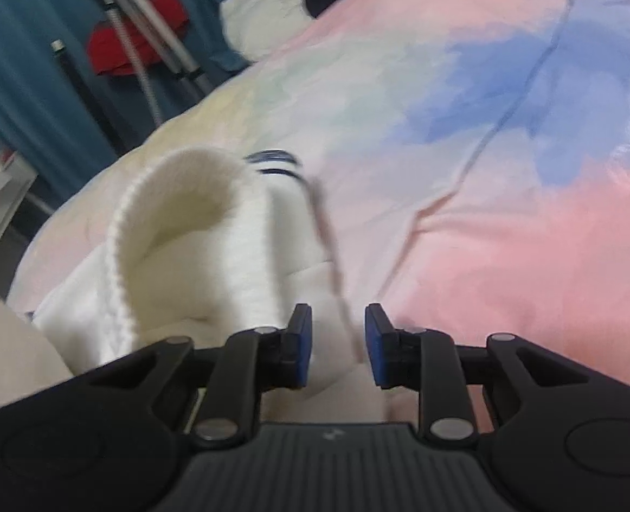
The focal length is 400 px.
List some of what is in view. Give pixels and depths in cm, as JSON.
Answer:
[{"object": "pastel quilt", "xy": [572, 185], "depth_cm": 19.3}]

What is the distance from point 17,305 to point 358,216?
56.3cm

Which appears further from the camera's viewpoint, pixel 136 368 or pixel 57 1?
pixel 57 1

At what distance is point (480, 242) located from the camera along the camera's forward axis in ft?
0.670

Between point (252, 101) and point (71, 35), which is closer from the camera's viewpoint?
point (252, 101)

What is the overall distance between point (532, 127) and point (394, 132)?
4.31 inches

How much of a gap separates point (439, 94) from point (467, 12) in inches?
4.95

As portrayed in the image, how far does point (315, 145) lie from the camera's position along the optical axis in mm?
347

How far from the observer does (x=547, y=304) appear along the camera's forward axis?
0.170 metres

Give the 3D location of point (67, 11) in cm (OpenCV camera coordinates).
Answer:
(-101.9, -94.7, 116.9)

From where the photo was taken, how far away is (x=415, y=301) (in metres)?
0.206

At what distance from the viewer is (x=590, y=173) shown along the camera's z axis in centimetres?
19.2

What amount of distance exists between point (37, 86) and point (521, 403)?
1969 mm

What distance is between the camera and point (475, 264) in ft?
0.653

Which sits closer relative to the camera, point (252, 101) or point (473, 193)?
point (473, 193)

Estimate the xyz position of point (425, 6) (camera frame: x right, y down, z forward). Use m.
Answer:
(0.116, -0.264, 0.358)

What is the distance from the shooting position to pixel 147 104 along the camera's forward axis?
147.4 centimetres

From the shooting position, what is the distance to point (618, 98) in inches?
8.22
